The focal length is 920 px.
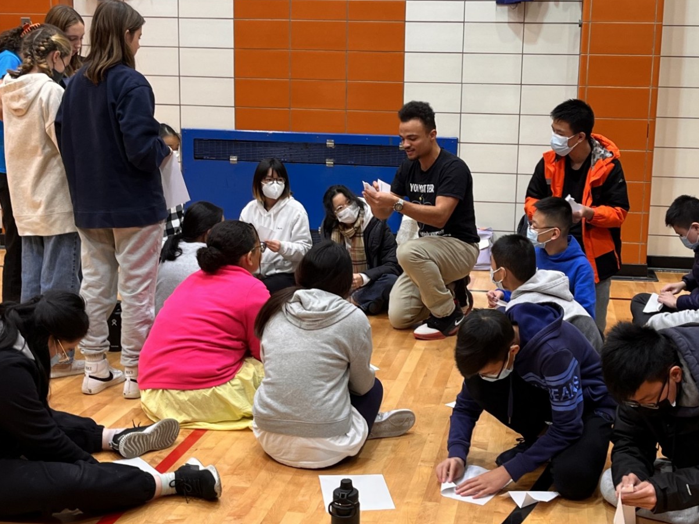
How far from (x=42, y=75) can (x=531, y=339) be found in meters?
2.71

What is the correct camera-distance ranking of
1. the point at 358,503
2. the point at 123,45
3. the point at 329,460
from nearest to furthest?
the point at 358,503 < the point at 329,460 < the point at 123,45

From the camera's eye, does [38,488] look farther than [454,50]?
No

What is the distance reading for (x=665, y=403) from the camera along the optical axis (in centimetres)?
274

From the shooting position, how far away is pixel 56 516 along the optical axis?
10.1 feet

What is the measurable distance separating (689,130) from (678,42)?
26.5 inches

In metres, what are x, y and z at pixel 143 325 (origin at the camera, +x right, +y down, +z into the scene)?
(-0.97, 0.30, 4.36)

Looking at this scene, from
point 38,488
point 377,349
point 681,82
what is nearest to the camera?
point 38,488

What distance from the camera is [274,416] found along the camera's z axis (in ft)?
11.2

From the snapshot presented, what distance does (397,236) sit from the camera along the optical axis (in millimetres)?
6126

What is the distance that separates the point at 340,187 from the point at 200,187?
2189 mm

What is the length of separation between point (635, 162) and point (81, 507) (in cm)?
517

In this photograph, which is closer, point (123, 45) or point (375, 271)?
point (123, 45)

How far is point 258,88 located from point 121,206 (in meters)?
3.65

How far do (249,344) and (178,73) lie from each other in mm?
4362

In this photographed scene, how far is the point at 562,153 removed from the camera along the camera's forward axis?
4992 millimetres

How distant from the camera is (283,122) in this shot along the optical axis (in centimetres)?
763

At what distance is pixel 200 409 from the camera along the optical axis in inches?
152

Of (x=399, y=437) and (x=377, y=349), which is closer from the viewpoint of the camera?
(x=399, y=437)

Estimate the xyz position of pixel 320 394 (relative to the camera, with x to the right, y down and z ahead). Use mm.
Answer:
(-105, 482, 3341)

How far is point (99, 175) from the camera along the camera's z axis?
415 centimetres

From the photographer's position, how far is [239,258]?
3.96 metres

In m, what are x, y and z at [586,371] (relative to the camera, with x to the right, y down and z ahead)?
(0.86, 0.40, 3.29)
